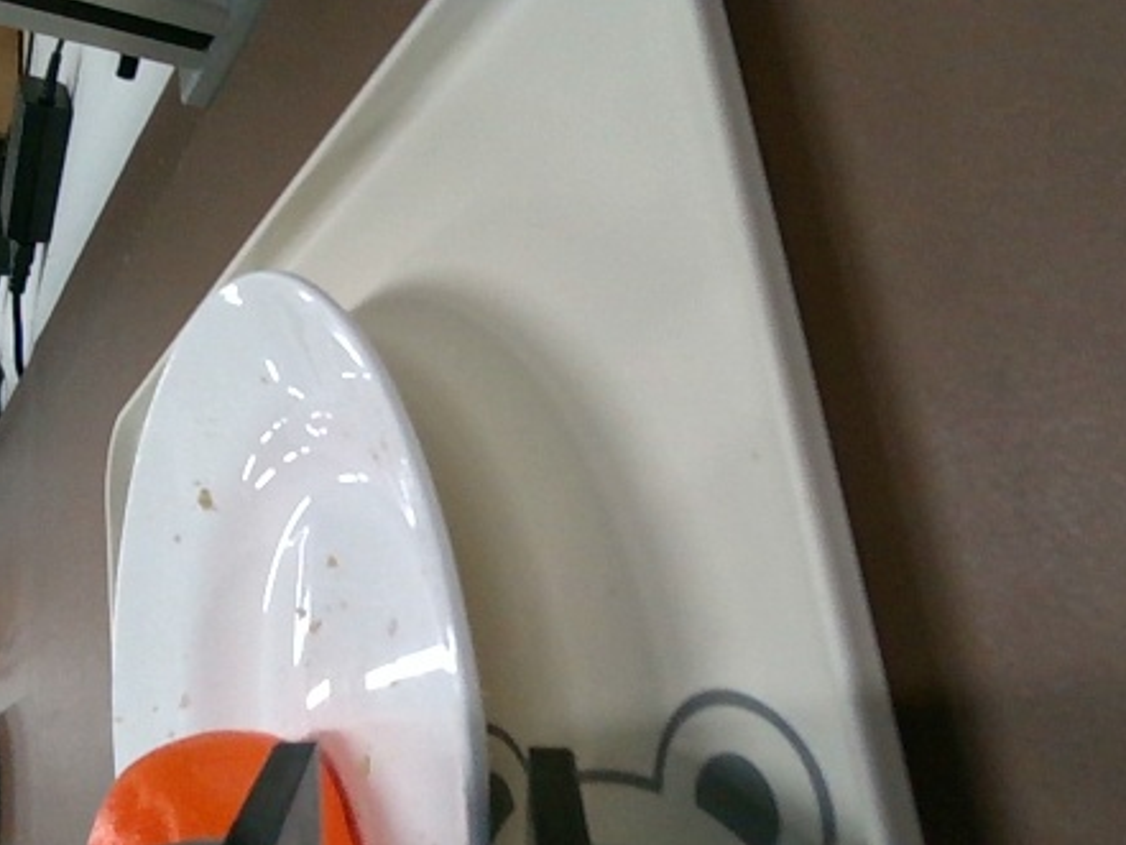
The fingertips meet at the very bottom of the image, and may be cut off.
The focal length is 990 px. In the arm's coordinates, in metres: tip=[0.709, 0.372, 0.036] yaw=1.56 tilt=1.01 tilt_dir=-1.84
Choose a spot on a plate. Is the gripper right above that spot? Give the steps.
Plate: at (287, 593)
Where the gripper would land: (469, 797)
Error right in the image ≈ -0.117 m
Error up in the image ≈ 0.031 m
Image right, in the arm's axes = (cos(yaw), sin(yaw)) = (cos(1.56), sin(1.56)) = (0.011, 1.000)
Image up, in the arm's axes = (-sin(yaw), cos(yaw)) = (-1.000, 0.011)
Move = error right × image right + error up × image up = -0.117 × (0.011, 1.000) + 0.031 × (-1.000, 0.011) = (-0.032, -0.117) m
Goal = tip + move = (0.709, 0.372) + (-0.032, -0.117) = (0.677, 0.255) m
Distance to move = √((-0.032)² + (-0.117)²) = 0.121 m
Lined up (within 0.02 m)? 0.121 ≥ 0.02, so no
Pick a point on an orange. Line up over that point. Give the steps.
Orange: at (185, 792)
Where the gripper would land: (469, 797)
Error right in the image ≈ -0.082 m
Error up in the image ≈ -0.012 m
Image right, in the arm's axes = (cos(yaw), sin(yaw)) = (cos(1.56), sin(1.56)) = (0.011, 1.000)
Image up, in the arm's axes = (-sin(yaw), cos(yaw)) = (-1.000, 0.011)
Move = error right × image right + error up × image up = -0.082 × (0.011, 1.000) + (-0.012) × (-1.000, 0.011) = (0.011, -0.082) m
Goal = tip + move = (0.709, 0.372) + (0.011, -0.082) = (0.720, 0.290) m
Distance to move = √(0.011² + (-0.082)²) = 0.083 m
Lined up already (within 0.02 m)? 0.083 ≥ 0.02, so no
